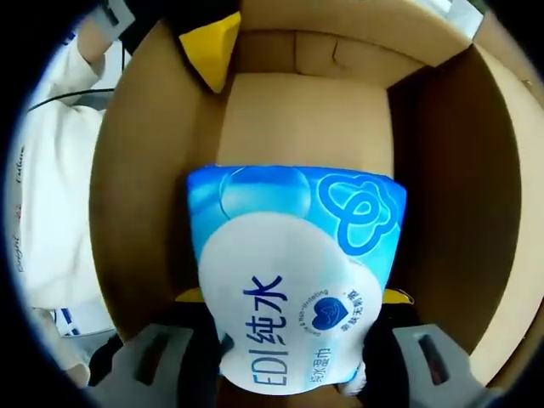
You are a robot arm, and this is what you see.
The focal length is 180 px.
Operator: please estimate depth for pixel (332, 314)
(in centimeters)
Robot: 6.1 cm.
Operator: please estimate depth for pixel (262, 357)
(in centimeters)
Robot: 6.2 cm.
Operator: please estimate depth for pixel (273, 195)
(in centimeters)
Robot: 6.5 cm.
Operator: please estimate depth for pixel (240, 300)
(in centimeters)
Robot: 6.1 cm.
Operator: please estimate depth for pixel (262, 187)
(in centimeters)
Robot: 6.5 cm.
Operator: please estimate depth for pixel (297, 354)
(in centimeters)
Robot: 6.2 cm.
